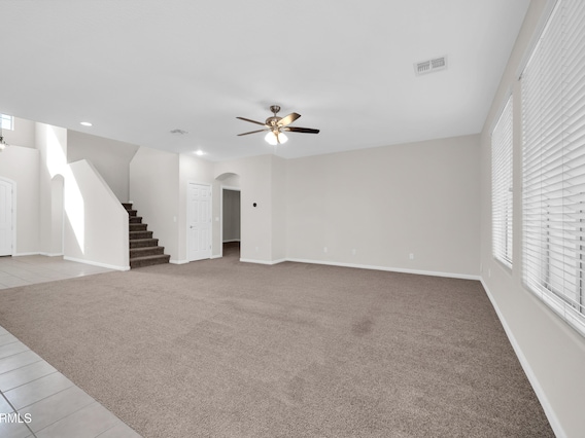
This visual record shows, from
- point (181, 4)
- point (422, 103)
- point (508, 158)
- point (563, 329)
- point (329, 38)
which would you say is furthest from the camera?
point (422, 103)

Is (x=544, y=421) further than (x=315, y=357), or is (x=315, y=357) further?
(x=315, y=357)

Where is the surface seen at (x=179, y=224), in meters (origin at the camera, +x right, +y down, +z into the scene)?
(-2.88, 0.15, 6.97)

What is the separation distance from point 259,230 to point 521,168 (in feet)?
18.1

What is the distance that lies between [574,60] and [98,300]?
17.2 feet

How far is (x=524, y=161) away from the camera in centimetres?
231

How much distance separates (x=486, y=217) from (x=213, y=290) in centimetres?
451

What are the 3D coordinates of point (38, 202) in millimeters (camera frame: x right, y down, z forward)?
(-7729, -515, 8259)

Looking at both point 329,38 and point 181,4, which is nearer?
point 181,4

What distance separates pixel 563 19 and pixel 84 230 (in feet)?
28.4

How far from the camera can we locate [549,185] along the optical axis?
5.77 feet

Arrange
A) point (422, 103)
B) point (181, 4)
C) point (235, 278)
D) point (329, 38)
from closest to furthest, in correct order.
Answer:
point (181, 4) → point (329, 38) → point (422, 103) → point (235, 278)

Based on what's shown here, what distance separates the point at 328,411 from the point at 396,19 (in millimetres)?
2883

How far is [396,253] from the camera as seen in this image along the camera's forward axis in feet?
19.7

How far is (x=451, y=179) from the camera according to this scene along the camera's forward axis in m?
5.45

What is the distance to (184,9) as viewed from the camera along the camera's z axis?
2.10 metres

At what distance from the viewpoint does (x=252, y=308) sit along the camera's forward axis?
3.56 metres

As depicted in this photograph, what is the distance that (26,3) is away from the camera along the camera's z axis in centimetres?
204

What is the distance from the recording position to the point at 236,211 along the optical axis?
12.6 m

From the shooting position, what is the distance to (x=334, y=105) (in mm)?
3848

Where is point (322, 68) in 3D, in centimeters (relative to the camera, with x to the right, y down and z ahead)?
(32, -158, 290)

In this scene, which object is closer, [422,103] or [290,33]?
[290,33]

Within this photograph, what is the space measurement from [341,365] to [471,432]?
0.91 m
